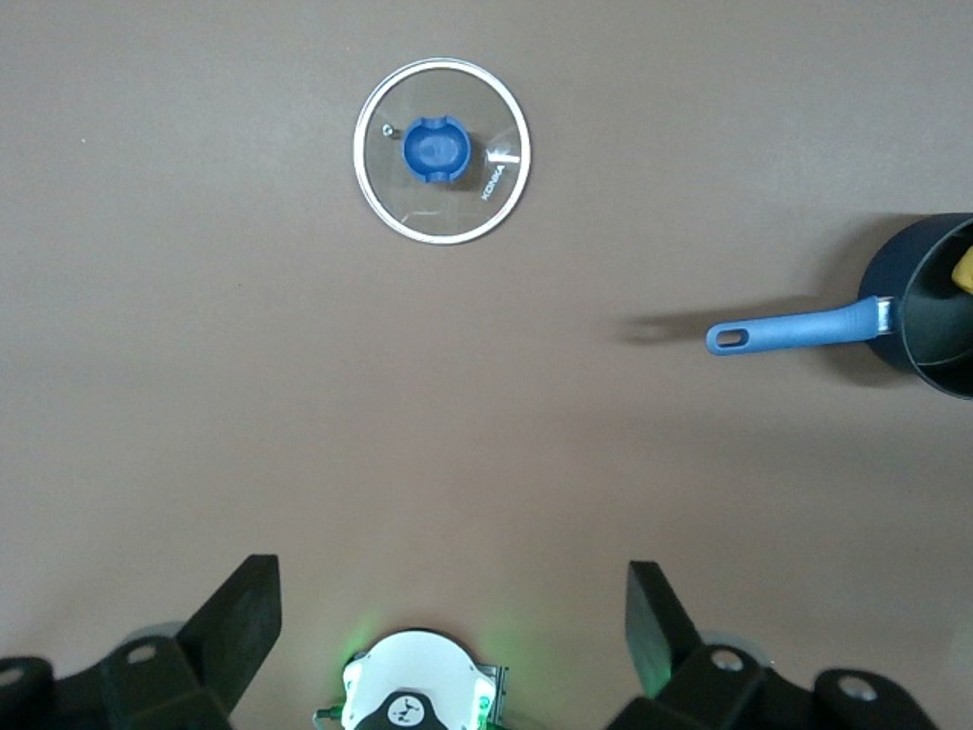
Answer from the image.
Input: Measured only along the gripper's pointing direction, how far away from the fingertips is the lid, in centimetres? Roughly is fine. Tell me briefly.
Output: 38 cm along the approach axis.
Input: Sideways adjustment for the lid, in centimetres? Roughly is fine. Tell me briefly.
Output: 3 cm left, approximately.
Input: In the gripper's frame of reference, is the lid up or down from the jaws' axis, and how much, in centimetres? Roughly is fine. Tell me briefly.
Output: Around 23 cm up, I think.
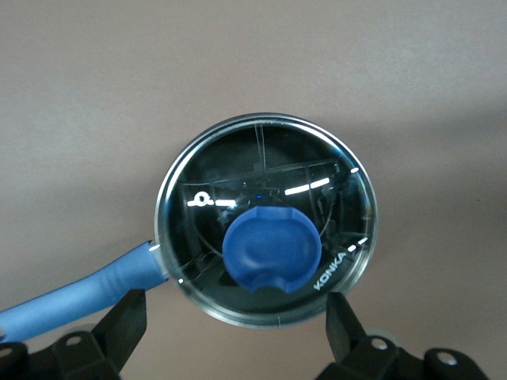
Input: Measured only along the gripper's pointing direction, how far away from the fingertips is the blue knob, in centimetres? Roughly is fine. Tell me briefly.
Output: 3 cm along the approach axis.
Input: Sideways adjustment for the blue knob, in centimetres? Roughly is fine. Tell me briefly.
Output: 2 cm right, approximately.
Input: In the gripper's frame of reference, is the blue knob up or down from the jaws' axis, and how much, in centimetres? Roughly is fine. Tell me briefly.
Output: Around 2 cm up, I think.
